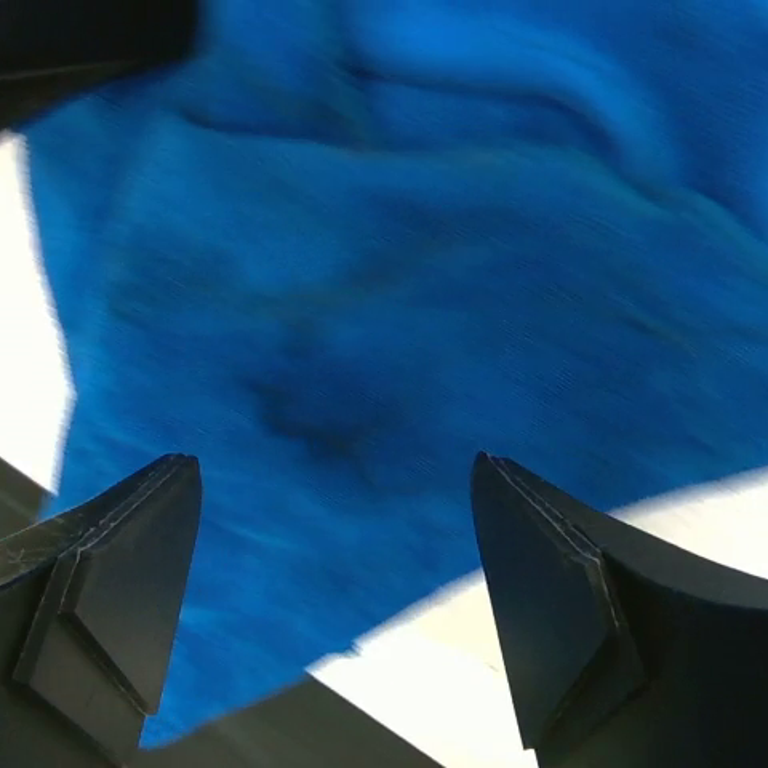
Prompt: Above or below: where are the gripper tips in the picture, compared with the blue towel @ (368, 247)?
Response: Below.

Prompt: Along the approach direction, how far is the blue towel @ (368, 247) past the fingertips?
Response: Roughly 3.9 centimeters.

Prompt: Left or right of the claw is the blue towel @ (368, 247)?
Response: Right.

